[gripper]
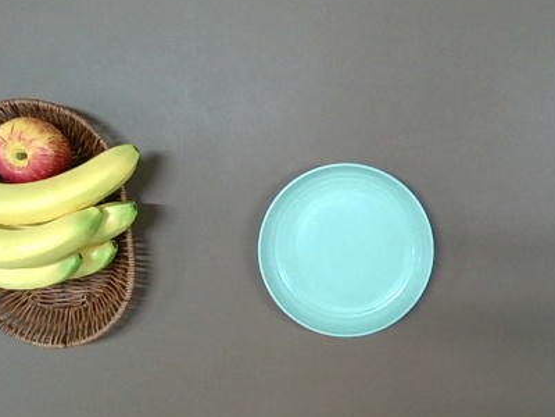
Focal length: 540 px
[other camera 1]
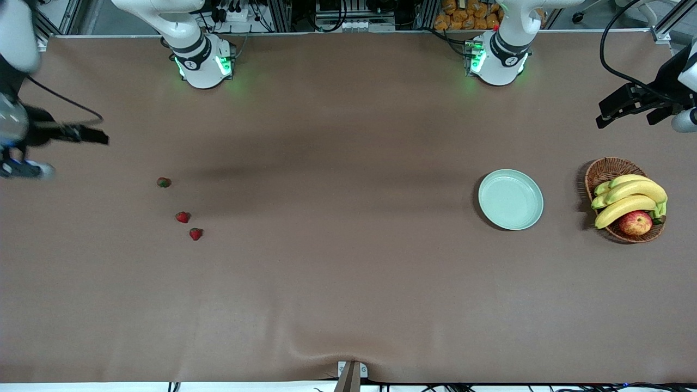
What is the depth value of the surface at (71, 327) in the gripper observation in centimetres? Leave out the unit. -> 65.9
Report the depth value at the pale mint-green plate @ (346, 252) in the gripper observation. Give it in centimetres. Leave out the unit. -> 62.3
